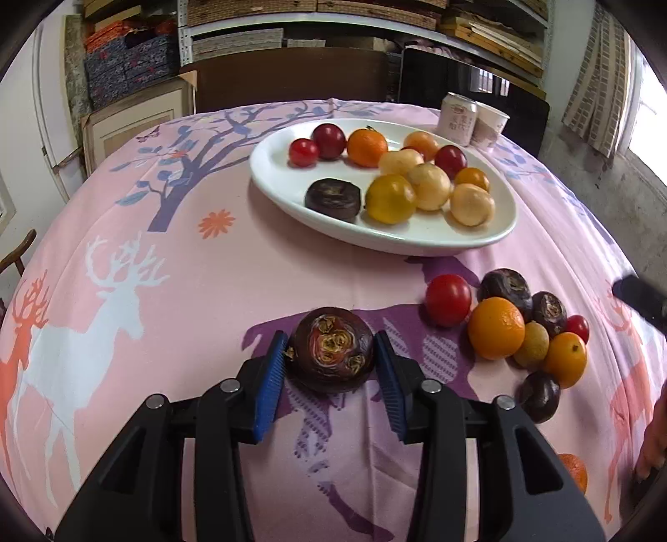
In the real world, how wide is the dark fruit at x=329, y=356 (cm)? 3.7 cm
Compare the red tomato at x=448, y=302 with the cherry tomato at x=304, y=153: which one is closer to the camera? the red tomato
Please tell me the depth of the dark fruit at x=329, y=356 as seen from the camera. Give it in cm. 10.4 cm
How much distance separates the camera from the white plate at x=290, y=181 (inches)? 8.8 in
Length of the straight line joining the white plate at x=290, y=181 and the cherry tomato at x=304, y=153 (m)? 0.034 m
